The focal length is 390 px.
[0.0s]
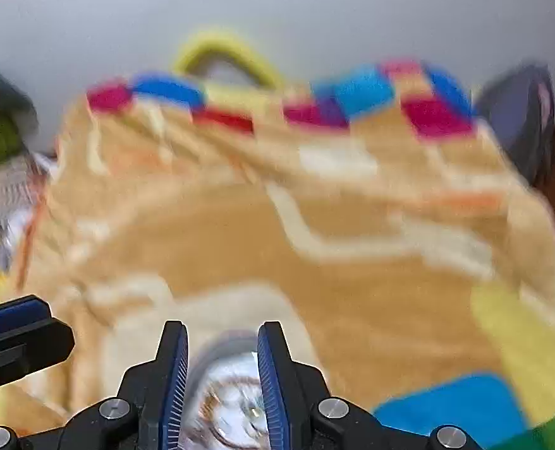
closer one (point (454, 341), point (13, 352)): Point (13, 352)
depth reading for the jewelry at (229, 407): 0.23 m
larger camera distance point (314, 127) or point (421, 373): Point (314, 127)
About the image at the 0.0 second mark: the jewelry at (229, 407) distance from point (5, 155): 1.80 m
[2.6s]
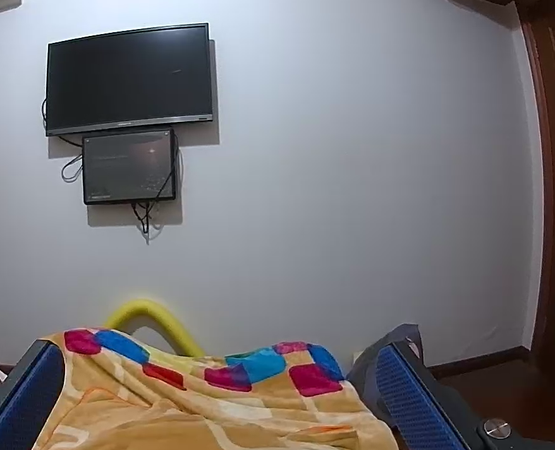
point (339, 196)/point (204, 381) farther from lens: Point (339, 196)
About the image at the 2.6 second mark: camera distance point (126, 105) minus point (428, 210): -0.30 m
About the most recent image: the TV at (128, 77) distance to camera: 1.46 m
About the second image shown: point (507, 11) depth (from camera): 1.78 m
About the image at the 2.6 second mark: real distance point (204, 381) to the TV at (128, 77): 1.23 m
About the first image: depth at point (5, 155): 1.48 m
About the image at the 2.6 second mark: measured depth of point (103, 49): 1.44 m
